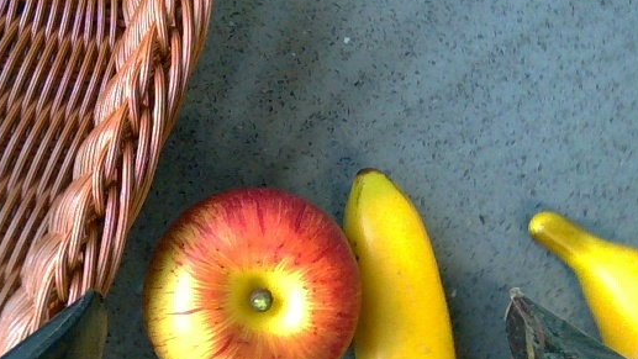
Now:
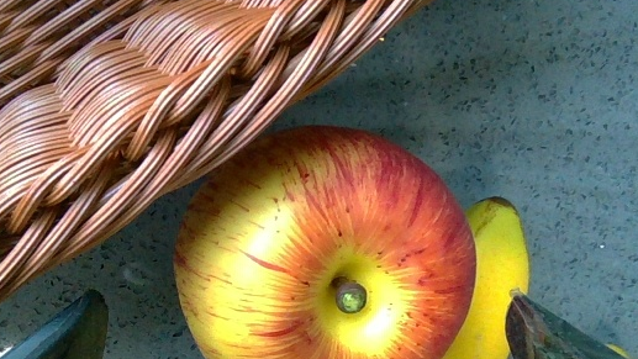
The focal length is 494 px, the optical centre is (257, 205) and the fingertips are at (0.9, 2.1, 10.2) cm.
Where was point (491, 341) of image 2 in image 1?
[412, 268]
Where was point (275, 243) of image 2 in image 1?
[186, 296]
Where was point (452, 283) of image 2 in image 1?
[318, 251]
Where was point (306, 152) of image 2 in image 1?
[178, 231]
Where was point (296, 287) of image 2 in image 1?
[214, 315]
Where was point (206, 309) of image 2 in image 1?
out of view
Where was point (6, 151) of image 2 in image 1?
[7, 344]
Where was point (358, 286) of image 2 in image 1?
[261, 290]
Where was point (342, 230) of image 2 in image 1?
[222, 263]
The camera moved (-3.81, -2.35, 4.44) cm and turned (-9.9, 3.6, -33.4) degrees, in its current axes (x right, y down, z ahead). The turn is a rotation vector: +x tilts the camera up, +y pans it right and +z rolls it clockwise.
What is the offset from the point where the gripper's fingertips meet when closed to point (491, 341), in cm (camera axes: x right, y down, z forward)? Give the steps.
Same point in image 1: (412, 268)
Lens distortion: small
Corrected for the turn = (412, 268) rotated by (9.9, -3.6, 33.4) degrees = (343, 250)
Disparity in x = 343 - 491 = -148 px
Pixels from centre = 343 - 257 = 86 px
Depth = (focal length * move right - pixels from centre * move ahead) / disparity = (494 * (-3.81) - 86 * 4.44) / (-148) = (-1882.14 - 381.84) / (-148) = -2263.98 / (-148) = 15.3 cm
Right of the camera = (x - centre x) * depth / focal length = (491 - 257) * 15.3 / 494 = 7.2 cm
Down from the camera = (y - centre y) * depth / focal length = (341 - 205) * 15.3 / 494 = 4.2 cm
Offset = (right, down, depth) - fingertips = (7.2, 4.2, 15.3) - (0.9, 2.1, 10.2) = (6.3, 2.1, 5.1) cm
Is that point where the fingertips would close? no
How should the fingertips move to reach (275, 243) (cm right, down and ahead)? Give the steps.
Same point in image 1: (186, 296)
Lens distortion: small
Corrected for the turn = (186, 296) rotated by (9.9, -3.6, 33.4) degrees = (142, 152)
Disparity in x = 142 - 275 = -133 px
Pixels from centre = 142 - 257 = -115 px
Depth = (focal length * move right - pixels from centre * move ahead) / disparity = (494 * (-3.81) - (-115) * 4.44) / (-133) = (-1882.14 - (-510.6)) / (-133) = -1371.54 / (-133) = 10.3 cm
Right of the camera = (x - centre x) * depth / focal length = (275 - 257) * 10.3 / 494 = 0.4 cm
Down from the camera = (y - centre y) * depth / focal length = (243 - 205) * 10.3 / 494 = 0.8 cm
Offset = (right, down, depth) - fingertips = (0.4, 0.8, 10.3) - (0.9, 2.1, 10.2) = (-0.5, -1.3, 0.1) cm
Is that point where the fingertips would close? maybe
